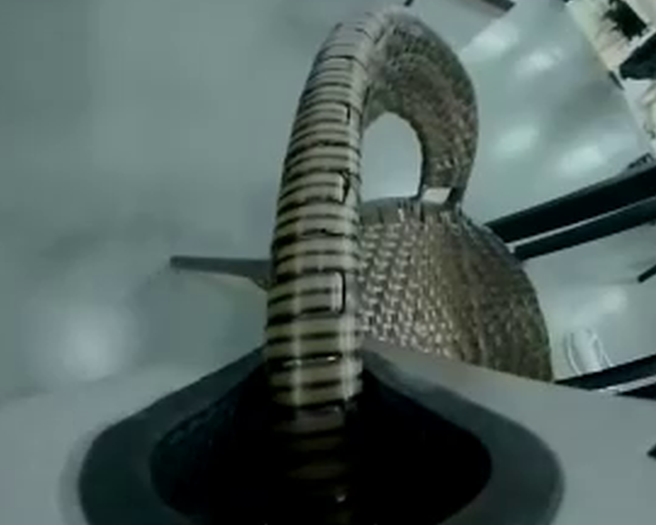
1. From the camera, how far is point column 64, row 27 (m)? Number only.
0.647
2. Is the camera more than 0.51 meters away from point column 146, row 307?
yep
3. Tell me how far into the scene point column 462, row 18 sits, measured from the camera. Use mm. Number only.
1593
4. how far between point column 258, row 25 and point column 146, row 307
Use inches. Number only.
34.0
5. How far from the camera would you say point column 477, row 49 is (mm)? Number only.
1540
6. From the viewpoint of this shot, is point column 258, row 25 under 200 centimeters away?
yep
